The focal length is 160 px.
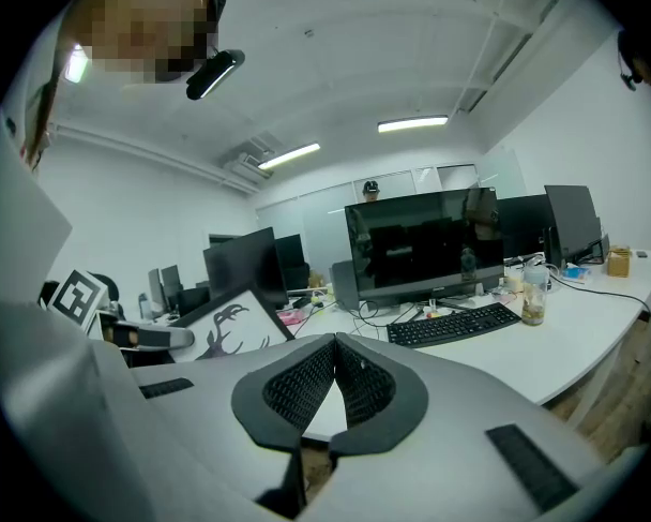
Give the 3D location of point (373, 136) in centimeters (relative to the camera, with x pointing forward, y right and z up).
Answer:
(275.7, 96.2, 257.5)

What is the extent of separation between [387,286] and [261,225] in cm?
385.9

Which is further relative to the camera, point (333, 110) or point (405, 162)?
point (405, 162)

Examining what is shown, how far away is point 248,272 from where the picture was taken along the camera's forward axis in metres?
0.776

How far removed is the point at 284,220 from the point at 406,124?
10.006ft

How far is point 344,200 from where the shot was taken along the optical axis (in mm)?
3140

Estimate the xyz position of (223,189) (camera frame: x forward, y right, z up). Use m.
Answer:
(3.125, -2.303, 1.583)

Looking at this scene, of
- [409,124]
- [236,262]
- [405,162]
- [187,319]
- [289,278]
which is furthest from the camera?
[405,162]

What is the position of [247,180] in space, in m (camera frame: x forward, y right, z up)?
(3.378, -1.840, 1.869)

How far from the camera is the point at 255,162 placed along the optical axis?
115.99 inches

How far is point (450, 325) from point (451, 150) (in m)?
3.743

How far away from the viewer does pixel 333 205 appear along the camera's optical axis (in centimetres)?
321.9

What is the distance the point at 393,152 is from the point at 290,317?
348.2 cm

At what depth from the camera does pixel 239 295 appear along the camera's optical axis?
27.6 centimetres

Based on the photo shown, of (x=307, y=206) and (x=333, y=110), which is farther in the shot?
(x=307, y=206)

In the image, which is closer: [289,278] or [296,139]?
[289,278]

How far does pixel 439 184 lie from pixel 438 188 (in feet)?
0.239

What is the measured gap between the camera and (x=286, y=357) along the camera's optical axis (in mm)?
74

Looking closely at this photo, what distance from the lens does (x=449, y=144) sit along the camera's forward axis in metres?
2.303

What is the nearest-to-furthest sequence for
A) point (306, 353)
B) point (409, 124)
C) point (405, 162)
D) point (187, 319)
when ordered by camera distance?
point (306, 353)
point (187, 319)
point (409, 124)
point (405, 162)

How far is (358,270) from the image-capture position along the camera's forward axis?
0.587 m

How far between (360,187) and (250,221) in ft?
9.104

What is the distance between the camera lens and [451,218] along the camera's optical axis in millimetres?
474
